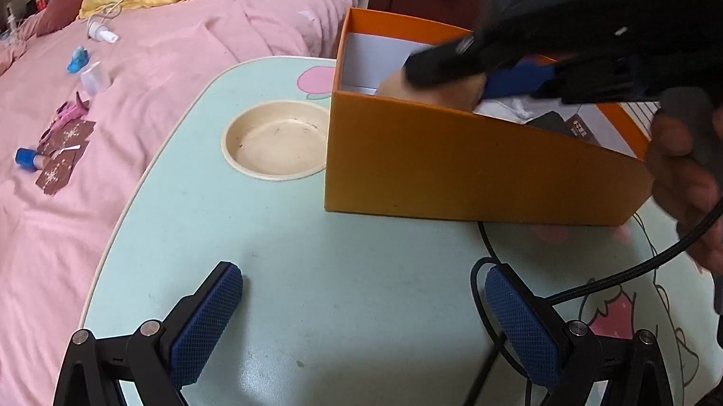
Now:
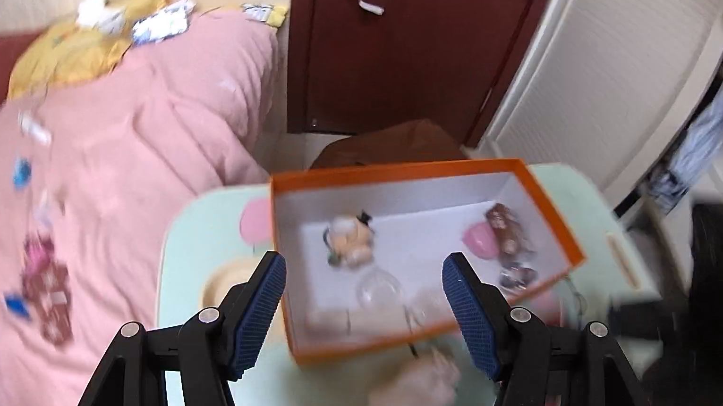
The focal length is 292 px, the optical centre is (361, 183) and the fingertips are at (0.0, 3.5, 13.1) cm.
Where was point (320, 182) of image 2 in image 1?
[400, 30]
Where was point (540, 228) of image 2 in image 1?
[619, 146]
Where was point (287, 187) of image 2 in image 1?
[364, 27]
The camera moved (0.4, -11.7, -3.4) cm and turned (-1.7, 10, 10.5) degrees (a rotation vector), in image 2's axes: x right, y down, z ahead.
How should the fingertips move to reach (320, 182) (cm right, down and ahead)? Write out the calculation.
In image 1: (400, 30)
Lens distortion: too large to triangulate
Estimated depth ≈ 21.7 cm
Right of the camera = (x − centre x) × depth / focal length = (320 − 361) × 21.7 / 292 = -3.0 cm
Down from the camera = (y − centre y) × depth / focal length = (182 − 183) × 21.7 / 292 = -0.1 cm
From the fingertips = (right, down, depth) − fingertips = (-3.0, -0.1, 21.7) − (0.0, 3.5, 13.1) = (-3.0, -3.6, 8.6) cm
Would closing now pinch that exact spot? no
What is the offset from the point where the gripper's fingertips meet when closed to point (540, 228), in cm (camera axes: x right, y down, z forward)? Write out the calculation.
In image 1: (619, 146)
Lens distortion: too large to triangulate
Estimated depth ≈ 24.8 cm
Right of the camera ≈ 17.8 cm
Down from the camera ≈ 4.5 cm
From the fingertips = (right, down, depth) − fingertips = (17.8, 4.5, 24.8) − (0.0, 3.5, 13.1) = (17.8, 1.0, 11.7) cm
Would closing now pinch that exact spot? no
